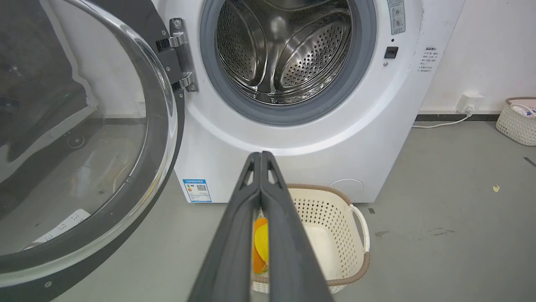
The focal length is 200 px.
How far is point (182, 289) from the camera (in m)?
0.501
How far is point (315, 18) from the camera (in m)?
0.645
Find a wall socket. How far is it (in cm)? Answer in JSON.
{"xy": [471, 99], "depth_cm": 94.1}
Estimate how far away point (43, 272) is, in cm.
19.1
